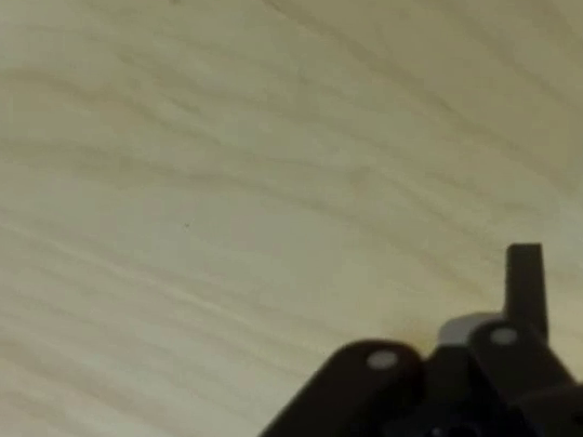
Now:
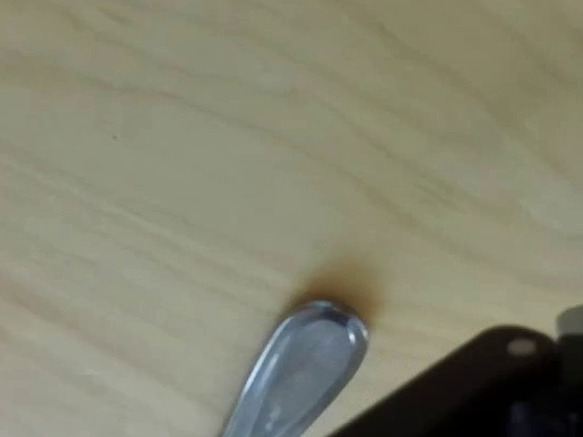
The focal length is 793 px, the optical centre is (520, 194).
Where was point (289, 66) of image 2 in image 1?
[354, 146]
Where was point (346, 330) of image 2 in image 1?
hidden
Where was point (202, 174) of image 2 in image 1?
[271, 256]
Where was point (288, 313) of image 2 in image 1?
hidden
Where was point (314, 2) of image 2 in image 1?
[377, 83]
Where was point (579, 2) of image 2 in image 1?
out of view
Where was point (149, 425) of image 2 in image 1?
out of view
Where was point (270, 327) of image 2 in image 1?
hidden
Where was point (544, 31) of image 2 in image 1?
out of view
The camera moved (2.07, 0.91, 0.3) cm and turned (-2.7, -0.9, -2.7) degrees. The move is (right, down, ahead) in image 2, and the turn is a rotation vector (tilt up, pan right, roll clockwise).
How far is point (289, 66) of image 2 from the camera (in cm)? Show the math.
Same point in image 1: (354, 146)
Lens distortion: small
Corrected for the turn = (354, 146) rotated by (2.7, 0.9, 2.7) degrees = (370, 101)
Parallax in x = 370 - 289 = 81 px
Pixels from centre = 370 - 520 = -150 px
Depth = (focal length * move right - pixels from centre * move ahead) / parallax = (793 * 2.07 - (-150) * 0.3) / 81 = (1641.51 - (-45)) / 81 = 1686.51 / 81 = 20.8 cm
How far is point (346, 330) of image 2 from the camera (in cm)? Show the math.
Same point in image 1: hidden, so can't triangulate
Depth by eye: about 22.4 cm
